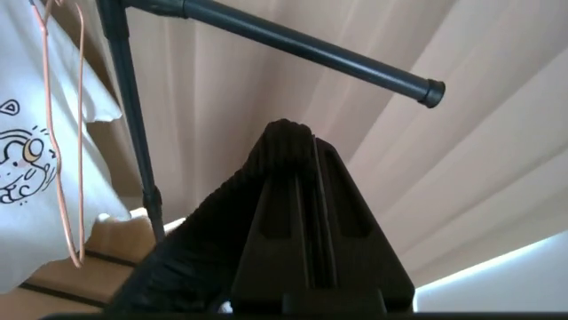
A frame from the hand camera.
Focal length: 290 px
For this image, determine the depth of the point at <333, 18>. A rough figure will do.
About 49 centimetres.

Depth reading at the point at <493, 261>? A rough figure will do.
About 97 centimetres.

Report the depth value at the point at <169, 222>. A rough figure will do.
About 130 centimetres.

